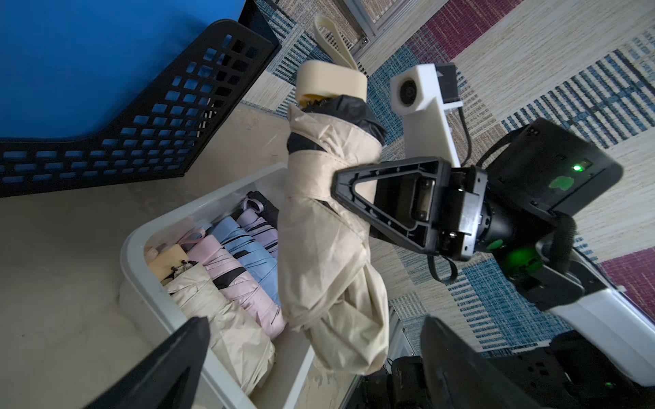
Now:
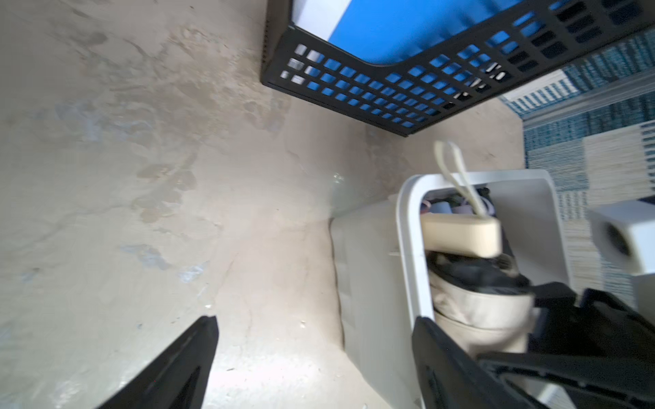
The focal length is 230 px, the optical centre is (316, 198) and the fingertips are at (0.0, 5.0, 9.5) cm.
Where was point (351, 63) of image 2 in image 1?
[42, 147]
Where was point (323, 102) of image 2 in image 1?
[48, 188]
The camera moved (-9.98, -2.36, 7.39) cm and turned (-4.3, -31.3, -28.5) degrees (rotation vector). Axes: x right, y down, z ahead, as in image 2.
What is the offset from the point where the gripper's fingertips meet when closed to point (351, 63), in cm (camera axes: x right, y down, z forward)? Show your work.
Match in image 1: (42, 147)
Lens distortion: small
Without the rotation = (42, 147) rotated by (4.3, 31.3, 28.5) degrees = (271, 82)
Parallax in x = 271 - 351 = -80 px
Pixels from centre = 271 - 316 = -45 px
Depth = (focal length * move right - pixels from centre * move ahead) / parallax = (230 * (-9.98) - (-45) * 7.39) / (-80) = (-2295.4 - (-332.55)) / (-80) = -1962.85 / (-80) = 24.5 cm
Right of the camera ~ 3.7 cm
Down from the camera ~ -13.5 cm
From the fingertips = (right, down, depth) - fingertips = (3.7, -13.5, 24.5) - (0.0, 5.0, 9.5) = (3.7, -18.5, 15.0) cm
Between the fingers? no
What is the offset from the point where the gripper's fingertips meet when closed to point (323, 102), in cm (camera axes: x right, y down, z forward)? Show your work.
Match in image 1: (48, 188)
Lens distortion: small
Without the rotation = (48, 188) rotated by (4.3, 31.3, 28.5) degrees = (262, 112)
Parallax in x = 262 - 323 = -61 px
Pixels from centre = 262 - 316 = -54 px
Depth = (focal length * move right - pixels from centre * move ahead) / parallax = (230 * (-9.98) - (-54) * 7.39) / (-61) = (-2295.4 - (-399.06)) / (-61) = -1896.34 / (-61) = 31.1 cm
Right of the camera ~ 0.9 cm
Down from the camera ~ -12.2 cm
From the fingertips = (right, down, depth) - fingertips = (0.9, -12.2, 31.1) - (0.0, 5.0, 9.5) = (0.9, -17.2, 21.6) cm
Between the fingers? no
